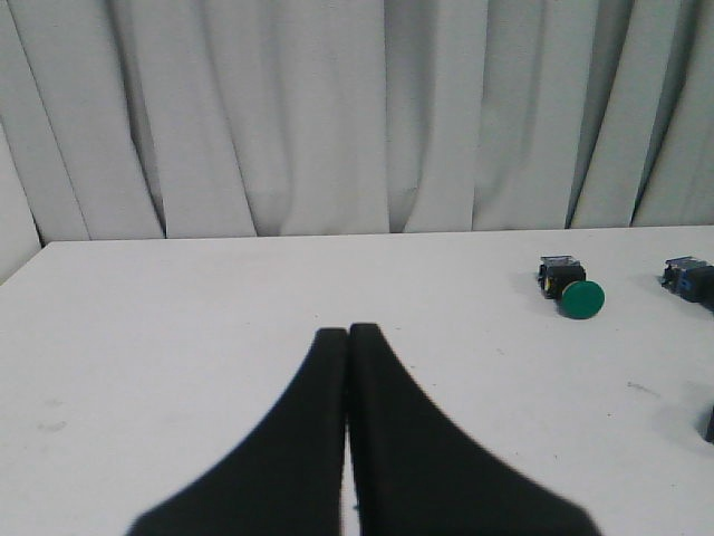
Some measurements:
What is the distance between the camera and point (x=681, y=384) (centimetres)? 42.5 centimetres
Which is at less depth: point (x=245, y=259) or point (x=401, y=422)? Point (x=401, y=422)
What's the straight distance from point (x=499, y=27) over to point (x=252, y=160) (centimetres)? 30.8 centimetres
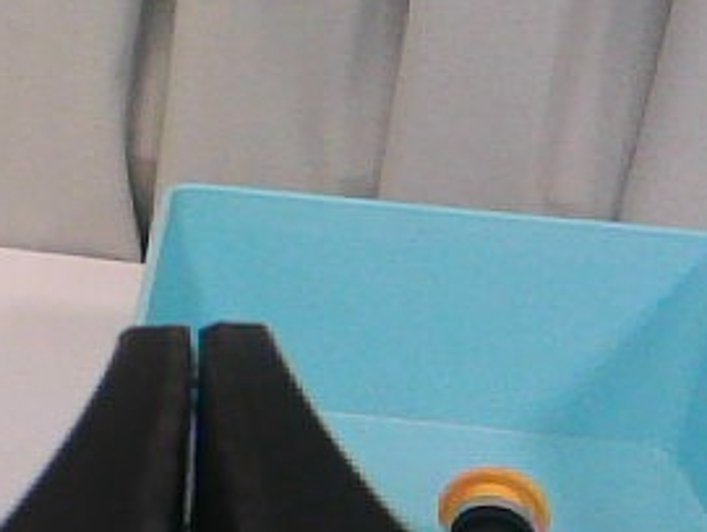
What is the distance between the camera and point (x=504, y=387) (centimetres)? 58.5 centimetres
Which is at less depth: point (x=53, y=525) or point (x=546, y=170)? Point (x=53, y=525)
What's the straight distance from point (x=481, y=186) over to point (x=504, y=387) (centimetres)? 13.1 centimetres
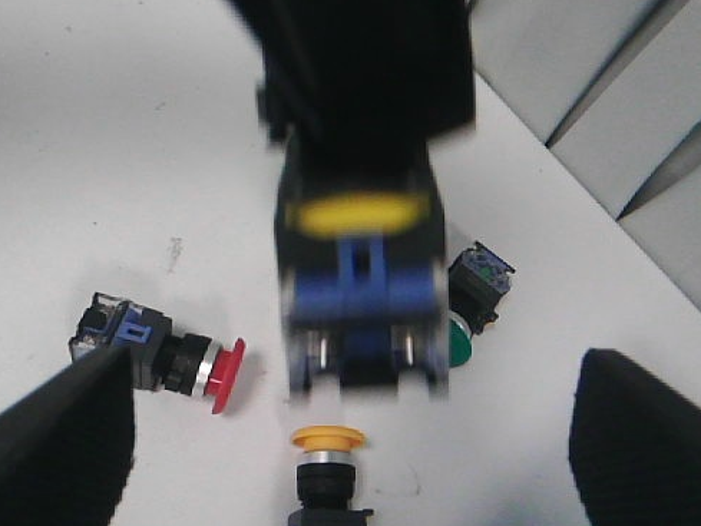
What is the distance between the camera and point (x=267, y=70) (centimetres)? 13.1 centimetres
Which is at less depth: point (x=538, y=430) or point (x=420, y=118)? Point (x=420, y=118)
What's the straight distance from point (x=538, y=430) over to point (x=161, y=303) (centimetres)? 23.8 centimetres
